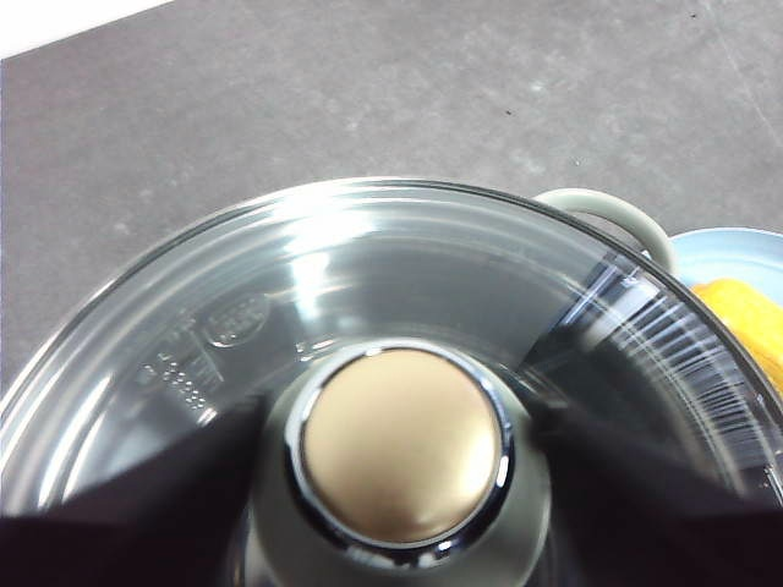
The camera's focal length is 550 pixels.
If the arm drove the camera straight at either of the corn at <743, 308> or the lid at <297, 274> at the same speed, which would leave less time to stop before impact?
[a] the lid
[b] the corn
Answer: a
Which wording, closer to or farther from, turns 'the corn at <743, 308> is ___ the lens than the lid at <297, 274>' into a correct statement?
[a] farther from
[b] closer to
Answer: a
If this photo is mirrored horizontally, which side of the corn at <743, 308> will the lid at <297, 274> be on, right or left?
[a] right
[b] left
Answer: a
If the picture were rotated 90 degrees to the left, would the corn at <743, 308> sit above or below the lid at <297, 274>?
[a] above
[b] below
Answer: a
